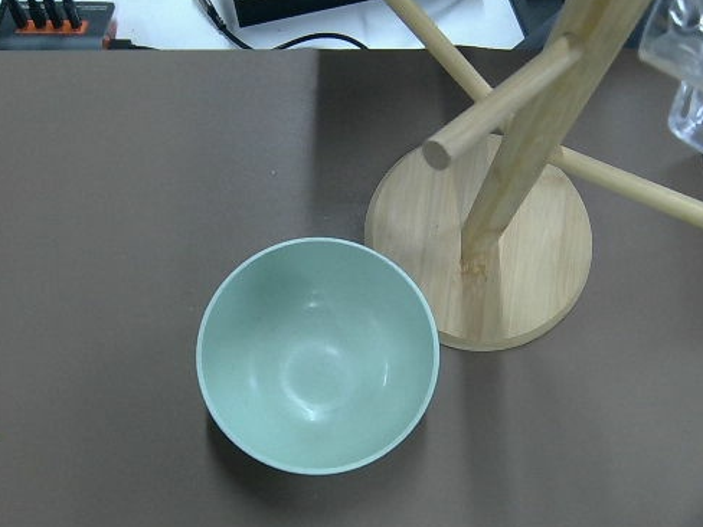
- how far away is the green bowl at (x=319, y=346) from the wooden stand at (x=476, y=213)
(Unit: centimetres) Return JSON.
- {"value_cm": 13}
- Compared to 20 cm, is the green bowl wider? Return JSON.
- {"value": false}
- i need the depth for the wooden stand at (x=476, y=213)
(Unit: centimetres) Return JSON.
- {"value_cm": 39}
